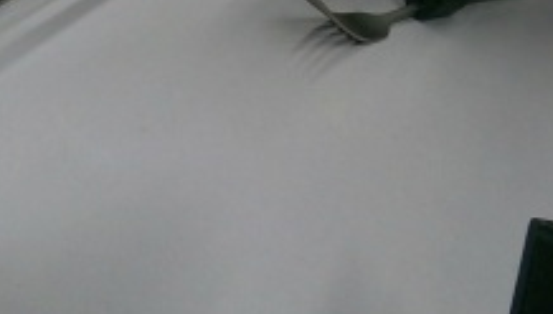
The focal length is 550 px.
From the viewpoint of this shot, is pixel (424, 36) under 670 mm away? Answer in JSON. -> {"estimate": true}
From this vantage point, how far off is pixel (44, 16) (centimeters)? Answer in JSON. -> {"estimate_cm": 22.4}
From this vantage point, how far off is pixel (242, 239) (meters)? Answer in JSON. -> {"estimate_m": 0.166}
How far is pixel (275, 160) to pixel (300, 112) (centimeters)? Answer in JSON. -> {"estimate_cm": 3.0}
